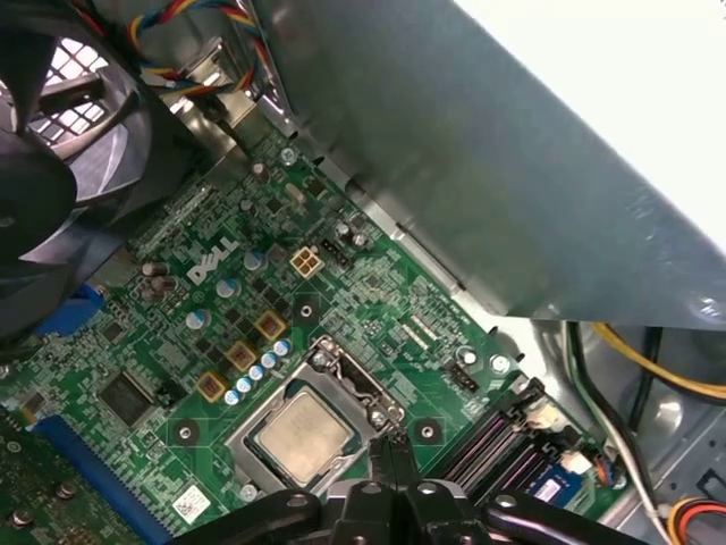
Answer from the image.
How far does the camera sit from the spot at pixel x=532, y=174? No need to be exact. 3 in.
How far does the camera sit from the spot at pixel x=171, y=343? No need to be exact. 8 in.
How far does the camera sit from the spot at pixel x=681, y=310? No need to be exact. 3 in.
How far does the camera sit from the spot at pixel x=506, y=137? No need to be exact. 3 in.
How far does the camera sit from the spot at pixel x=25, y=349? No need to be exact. 8 in.
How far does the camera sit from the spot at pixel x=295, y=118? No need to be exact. 8 in.
